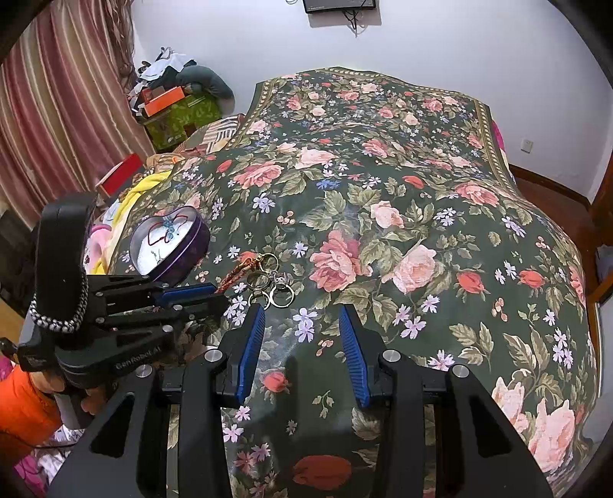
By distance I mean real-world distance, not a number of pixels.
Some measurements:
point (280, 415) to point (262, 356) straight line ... 2.0 inches
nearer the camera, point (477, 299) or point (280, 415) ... point (477, 299)
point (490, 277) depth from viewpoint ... 4.5 inches
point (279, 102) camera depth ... 22.8 inches
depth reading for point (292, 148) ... 12.3 inches
